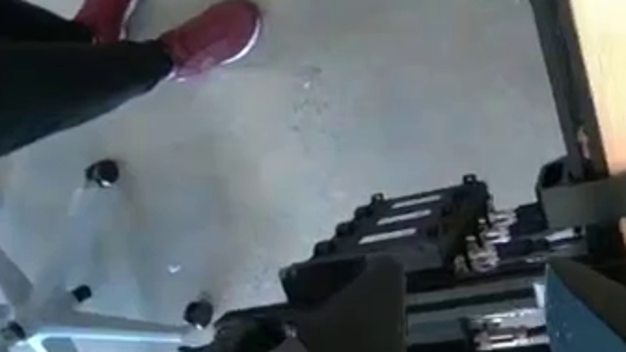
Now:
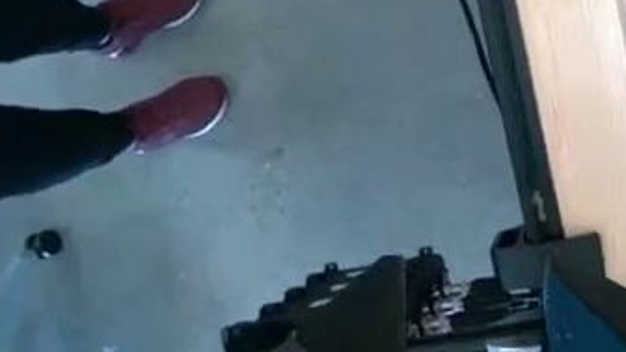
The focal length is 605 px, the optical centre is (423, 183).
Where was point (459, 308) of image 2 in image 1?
[505, 237]
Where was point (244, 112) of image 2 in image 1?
[281, 32]
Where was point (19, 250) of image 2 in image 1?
[81, 180]
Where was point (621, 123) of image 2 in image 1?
out of view
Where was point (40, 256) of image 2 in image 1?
[100, 185]
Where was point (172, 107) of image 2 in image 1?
[208, 33]
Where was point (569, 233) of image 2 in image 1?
[614, 171]
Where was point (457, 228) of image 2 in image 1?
[500, 140]
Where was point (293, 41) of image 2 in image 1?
out of view
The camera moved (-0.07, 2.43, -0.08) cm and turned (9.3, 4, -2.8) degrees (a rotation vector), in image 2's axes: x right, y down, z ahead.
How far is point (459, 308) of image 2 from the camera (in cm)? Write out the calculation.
Same point in image 1: (505, 237)
Lens distortion: small
With the camera's turn undone = (505, 237) rotated by (-9.3, -4, 2.8) degrees = (459, 341)
Disparity in y = 341 - 308 = 33 px
Pixels from centre = 341 - 183 = 158 px
Depth = (focal length * move down - pixels from centre * move ahead) / disparity = (605 * 2.43 - 158 * (-0.08)) / 33 = (1470.15 - (-12.64)) / 33 = 1482.79 / 33 = 44.9 cm
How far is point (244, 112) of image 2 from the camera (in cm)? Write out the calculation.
Same point in image 1: (281, 32)
Lens distortion: small
With the camera's turn undone = (281, 32) rotated by (-9.3, -4, 2.8) degrees = (245, 124)
Disparity in y = 124 - 112 = 12 px
Pixels from centre = 124 - 183 = -59 px
Depth = (focal length * move down - pixels from centre * move ahead) / disparity = (605 * 2.43 - (-59) * (-0.08)) / 12 = (1470.15 - 4.72) / 12 = 1465.43 / 12 = 122.1 cm
